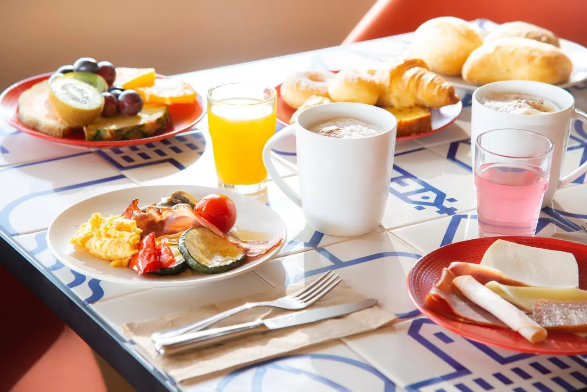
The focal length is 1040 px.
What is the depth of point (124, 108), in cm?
108.7
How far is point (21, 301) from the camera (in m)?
1.07
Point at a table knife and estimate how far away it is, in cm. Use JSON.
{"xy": [254, 326], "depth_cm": 73.7}
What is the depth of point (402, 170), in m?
1.02
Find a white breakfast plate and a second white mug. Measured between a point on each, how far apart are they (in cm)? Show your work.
White breakfast plate: pixel (147, 196), depth ≈ 90.1 cm
Second white mug: pixel (340, 169), depth ≈ 84.9 cm
Gap in the image plane ≈ 16.6 cm
Depth gap = 90.1 − 84.9 = 5.2 cm
Total distance = √(gap in the image plane² + depth gap²) = √(16.6² + 5.2²) = 17.4 cm
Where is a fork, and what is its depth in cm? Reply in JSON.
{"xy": [279, 303], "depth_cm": 76.7}
